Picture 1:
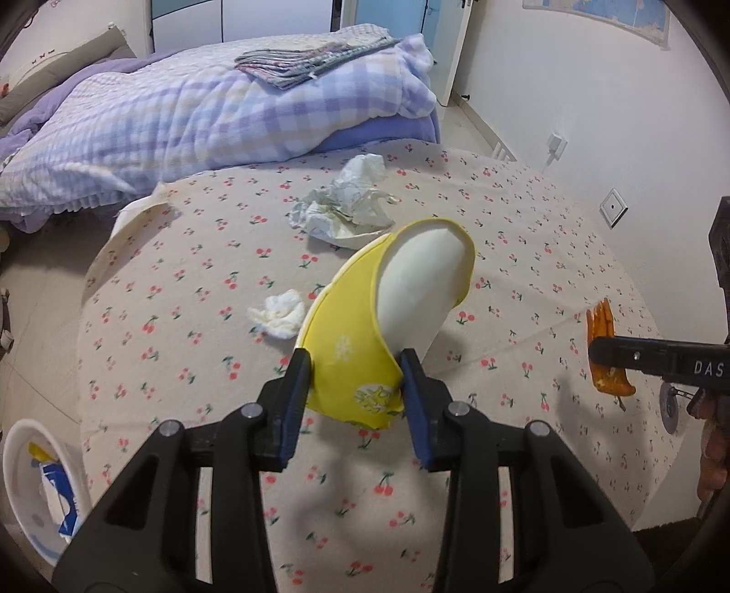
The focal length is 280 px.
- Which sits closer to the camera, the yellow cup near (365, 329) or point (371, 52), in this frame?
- The yellow cup near (365, 329)
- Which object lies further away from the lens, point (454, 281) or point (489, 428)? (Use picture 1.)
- Point (454, 281)
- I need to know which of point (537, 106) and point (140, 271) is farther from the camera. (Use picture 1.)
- Point (537, 106)
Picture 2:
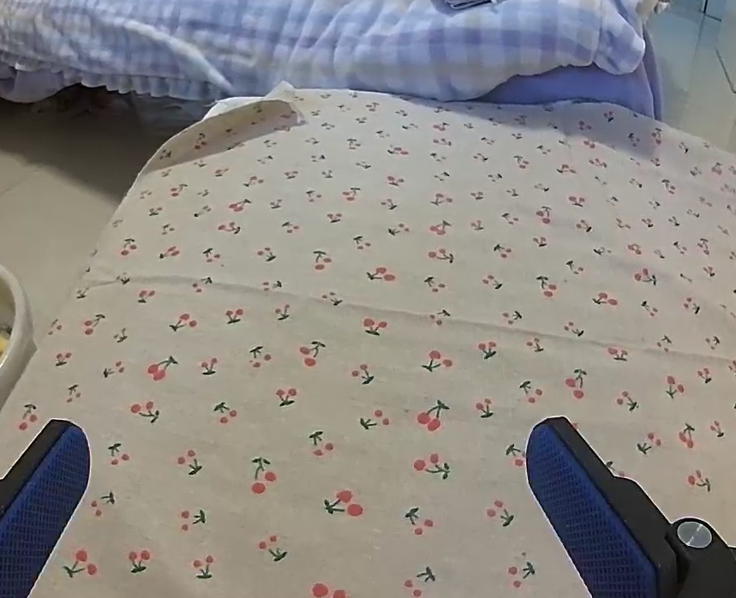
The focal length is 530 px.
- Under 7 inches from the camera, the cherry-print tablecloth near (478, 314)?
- Nope
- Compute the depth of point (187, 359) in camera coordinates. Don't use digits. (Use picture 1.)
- Seven inches
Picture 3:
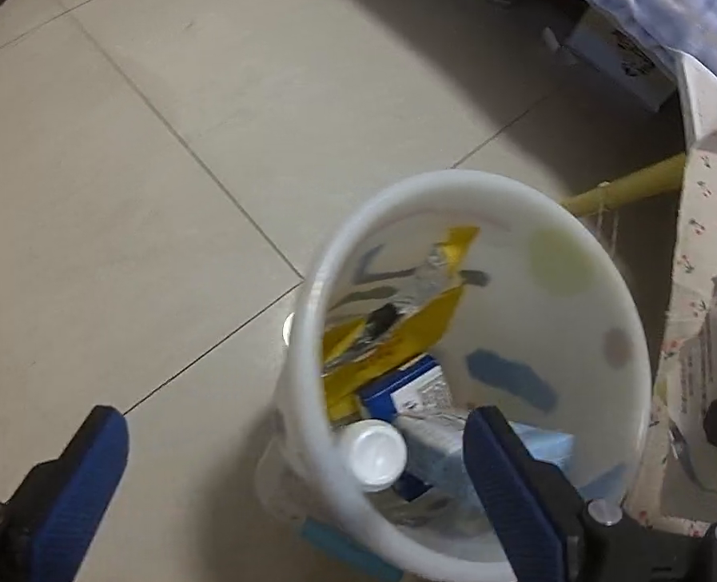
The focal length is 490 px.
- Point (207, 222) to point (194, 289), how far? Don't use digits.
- Three inches
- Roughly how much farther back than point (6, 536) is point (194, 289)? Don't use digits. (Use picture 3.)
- Seventeen inches
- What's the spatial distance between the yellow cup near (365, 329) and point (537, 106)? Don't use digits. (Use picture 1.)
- Fifty-five inches
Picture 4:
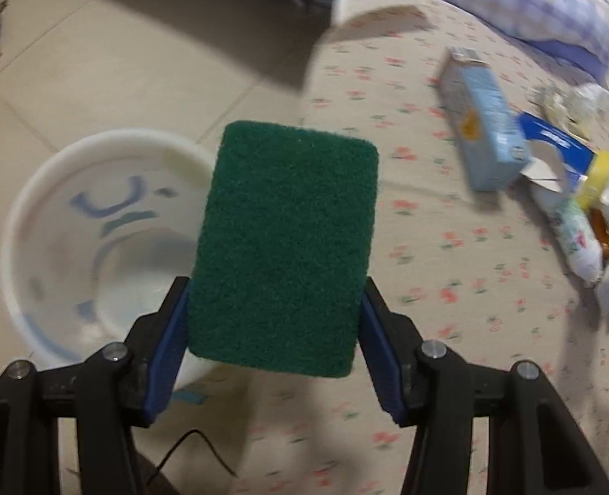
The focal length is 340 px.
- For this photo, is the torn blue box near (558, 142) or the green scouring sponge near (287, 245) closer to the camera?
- The green scouring sponge
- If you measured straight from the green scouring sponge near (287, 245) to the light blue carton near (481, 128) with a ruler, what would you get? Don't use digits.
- Eight inches
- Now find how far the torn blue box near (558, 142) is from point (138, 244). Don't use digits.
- Eighteen inches
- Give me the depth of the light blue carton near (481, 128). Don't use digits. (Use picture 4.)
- Nine inches
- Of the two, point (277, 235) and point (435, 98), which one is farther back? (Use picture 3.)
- Point (435, 98)
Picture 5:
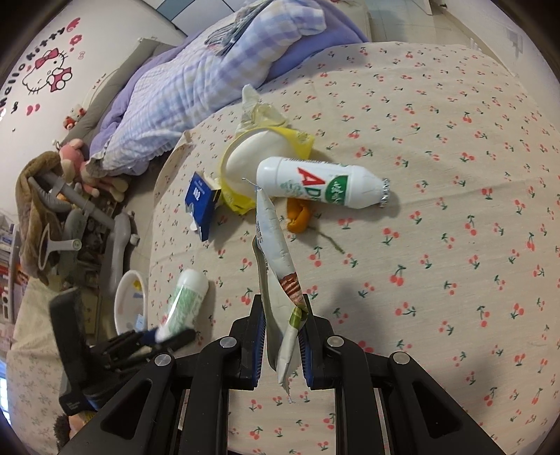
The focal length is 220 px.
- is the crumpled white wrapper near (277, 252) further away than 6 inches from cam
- Nope
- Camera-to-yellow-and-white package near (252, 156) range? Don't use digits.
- Eight inches
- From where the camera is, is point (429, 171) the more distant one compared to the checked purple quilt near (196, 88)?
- Nope
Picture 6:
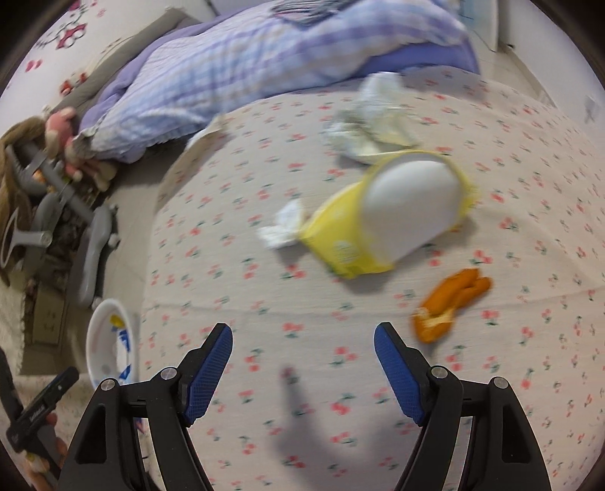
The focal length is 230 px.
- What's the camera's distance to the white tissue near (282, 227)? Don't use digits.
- Seven inches
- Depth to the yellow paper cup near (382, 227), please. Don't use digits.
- Five inches
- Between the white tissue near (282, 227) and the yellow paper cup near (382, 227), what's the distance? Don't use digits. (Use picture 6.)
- Four inches
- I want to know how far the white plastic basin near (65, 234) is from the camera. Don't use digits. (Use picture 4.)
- Ten inches
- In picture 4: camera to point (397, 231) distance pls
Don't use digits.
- Nine inches
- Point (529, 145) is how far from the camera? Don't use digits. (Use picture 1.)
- Thirty-eight inches
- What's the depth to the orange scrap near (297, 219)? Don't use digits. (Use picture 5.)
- Eight inches
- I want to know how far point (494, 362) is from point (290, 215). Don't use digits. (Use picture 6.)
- Eight inches
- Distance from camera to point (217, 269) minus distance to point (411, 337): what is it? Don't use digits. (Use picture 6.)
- Three inches
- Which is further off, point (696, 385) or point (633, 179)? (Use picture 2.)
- Point (633, 179)
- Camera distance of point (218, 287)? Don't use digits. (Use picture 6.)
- Eight inches
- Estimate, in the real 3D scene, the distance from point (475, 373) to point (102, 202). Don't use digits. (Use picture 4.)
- Twelve inches
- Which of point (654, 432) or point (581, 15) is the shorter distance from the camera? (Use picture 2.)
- Point (654, 432)
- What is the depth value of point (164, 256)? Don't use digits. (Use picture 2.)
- Fourteen inches
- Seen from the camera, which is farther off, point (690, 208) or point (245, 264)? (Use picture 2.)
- Point (690, 208)
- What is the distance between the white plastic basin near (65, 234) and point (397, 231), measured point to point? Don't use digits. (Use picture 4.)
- Eleven inches
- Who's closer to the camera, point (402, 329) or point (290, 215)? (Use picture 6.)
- Point (402, 329)
